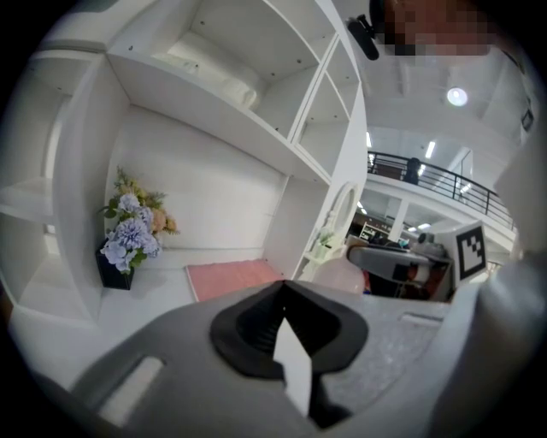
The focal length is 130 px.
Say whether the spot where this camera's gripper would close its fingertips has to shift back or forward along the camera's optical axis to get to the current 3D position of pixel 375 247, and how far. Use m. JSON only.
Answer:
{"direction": "forward", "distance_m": 0.032}

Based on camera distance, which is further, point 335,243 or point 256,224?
point 335,243

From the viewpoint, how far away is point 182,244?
1.344 feet

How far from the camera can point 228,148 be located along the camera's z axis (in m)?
0.413

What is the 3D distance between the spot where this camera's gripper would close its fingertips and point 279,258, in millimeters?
542

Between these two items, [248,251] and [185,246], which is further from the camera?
[248,251]

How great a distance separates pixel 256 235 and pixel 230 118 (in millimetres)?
537

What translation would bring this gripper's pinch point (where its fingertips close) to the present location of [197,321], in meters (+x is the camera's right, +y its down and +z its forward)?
(-0.048, -0.001, -0.062)

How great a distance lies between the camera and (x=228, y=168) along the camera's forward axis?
1.446ft

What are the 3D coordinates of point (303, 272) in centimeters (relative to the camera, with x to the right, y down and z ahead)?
(23.5, 49.7, 109.5)

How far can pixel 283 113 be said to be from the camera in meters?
0.303

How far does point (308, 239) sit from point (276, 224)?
0.196 metres

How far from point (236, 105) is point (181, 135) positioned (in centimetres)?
25.2

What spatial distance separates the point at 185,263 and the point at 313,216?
0.551 m

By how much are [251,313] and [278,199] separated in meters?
0.632

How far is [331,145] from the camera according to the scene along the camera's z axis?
1.628 ft

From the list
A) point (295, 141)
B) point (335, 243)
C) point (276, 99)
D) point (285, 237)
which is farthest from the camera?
point (335, 243)

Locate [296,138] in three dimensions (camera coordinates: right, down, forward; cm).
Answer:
(4.7, -20.3, 29.7)

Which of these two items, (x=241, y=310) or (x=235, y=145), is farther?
(x=235, y=145)

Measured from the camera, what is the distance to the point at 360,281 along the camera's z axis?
13.6 cm

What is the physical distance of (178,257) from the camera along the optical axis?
1.293ft

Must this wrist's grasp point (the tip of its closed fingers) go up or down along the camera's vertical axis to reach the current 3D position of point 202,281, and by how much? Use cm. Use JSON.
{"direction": "down", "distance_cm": 17.3}

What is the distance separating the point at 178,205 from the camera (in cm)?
36.3

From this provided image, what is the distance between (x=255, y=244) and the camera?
68.2 cm

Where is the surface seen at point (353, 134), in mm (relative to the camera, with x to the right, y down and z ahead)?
(750, -821, 1040)

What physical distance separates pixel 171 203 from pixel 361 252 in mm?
498

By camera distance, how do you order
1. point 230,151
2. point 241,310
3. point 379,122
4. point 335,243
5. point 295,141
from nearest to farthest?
point 241,310, point 295,141, point 230,151, point 335,243, point 379,122
